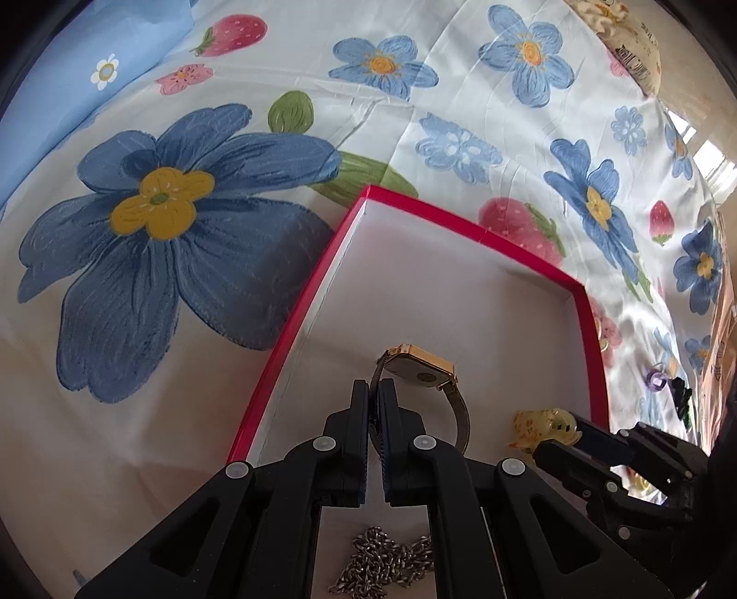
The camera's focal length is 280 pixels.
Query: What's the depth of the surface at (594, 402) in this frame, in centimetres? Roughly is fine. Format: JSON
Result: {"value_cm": 16}
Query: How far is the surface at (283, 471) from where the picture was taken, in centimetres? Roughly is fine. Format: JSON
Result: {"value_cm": 7}
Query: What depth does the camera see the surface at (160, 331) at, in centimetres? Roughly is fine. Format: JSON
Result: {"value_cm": 12}
